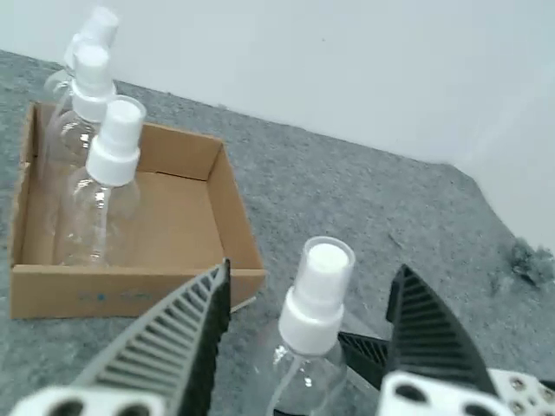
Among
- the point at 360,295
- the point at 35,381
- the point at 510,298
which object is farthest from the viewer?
the point at 510,298

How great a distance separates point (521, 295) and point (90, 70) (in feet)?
1.82

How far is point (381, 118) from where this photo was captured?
627 millimetres

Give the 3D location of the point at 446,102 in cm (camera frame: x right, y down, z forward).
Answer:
(27.6, -17.5, 63.6)

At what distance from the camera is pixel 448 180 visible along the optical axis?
631 mm

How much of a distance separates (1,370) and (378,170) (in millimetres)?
478

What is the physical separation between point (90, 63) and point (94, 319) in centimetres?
15.5

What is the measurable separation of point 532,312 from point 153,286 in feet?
1.58

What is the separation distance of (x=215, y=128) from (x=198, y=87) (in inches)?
2.84

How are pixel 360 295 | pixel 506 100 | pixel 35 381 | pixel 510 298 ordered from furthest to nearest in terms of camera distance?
pixel 506 100 > pixel 510 298 > pixel 360 295 > pixel 35 381

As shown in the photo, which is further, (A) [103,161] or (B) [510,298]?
(B) [510,298]

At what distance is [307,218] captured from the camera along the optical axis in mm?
422

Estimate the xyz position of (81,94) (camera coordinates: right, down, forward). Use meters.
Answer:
(-0.119, -0.071, 0.241)

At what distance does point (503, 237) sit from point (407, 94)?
0.26 meters

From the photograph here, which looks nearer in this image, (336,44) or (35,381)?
(35,381)

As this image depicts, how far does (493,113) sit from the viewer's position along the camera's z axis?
2.238 feet

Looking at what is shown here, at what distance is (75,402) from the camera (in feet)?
0.24

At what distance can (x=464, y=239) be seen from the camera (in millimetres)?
537

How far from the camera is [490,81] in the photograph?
624 mm

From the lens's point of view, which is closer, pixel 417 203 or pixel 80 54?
pixel 80 54

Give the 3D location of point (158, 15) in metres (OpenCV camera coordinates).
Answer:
(-0.130, -0.217, 0.436)

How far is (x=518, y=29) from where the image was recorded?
564mm

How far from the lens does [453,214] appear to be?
0.57 metres
